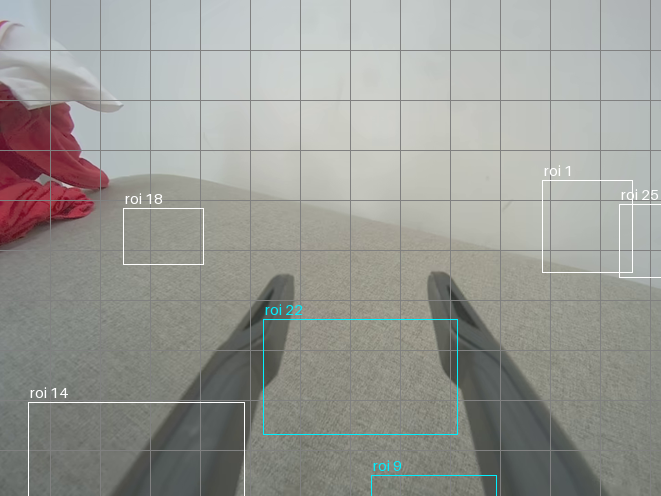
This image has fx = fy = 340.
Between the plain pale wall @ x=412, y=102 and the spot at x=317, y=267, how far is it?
0.316 meters
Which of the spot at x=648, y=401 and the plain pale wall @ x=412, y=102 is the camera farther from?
the plain pale wall @ x=412, y=102
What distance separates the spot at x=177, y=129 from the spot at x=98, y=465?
0.747 meters
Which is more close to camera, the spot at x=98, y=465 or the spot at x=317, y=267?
the spot at x=98, y=465
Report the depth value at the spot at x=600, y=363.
0.177 meters
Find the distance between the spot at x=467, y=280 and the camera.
0.261 meters
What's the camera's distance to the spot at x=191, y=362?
0.197 meters
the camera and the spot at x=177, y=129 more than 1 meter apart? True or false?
false
